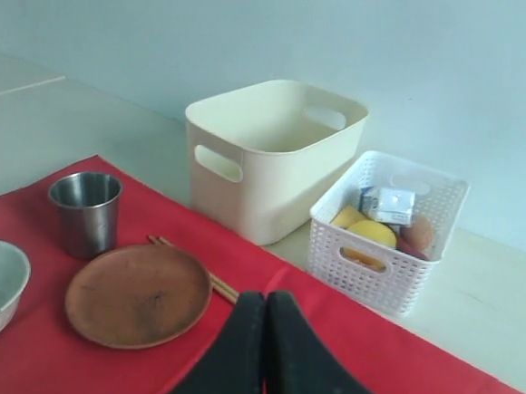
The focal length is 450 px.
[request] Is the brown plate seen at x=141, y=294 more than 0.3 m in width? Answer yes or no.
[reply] no
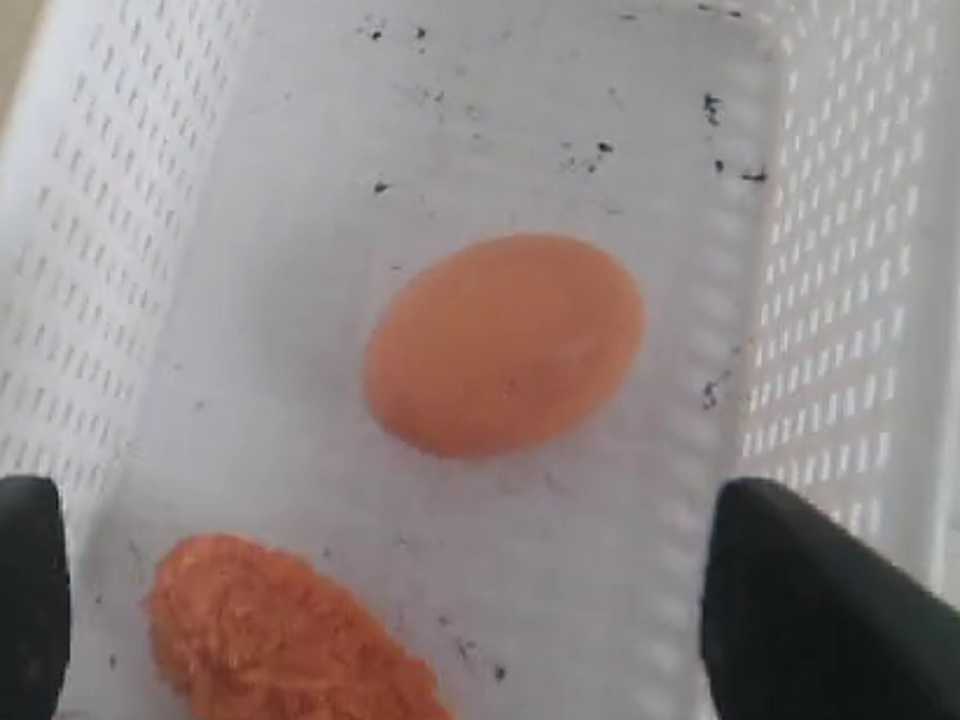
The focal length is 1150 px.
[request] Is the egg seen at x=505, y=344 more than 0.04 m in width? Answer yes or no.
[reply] yes
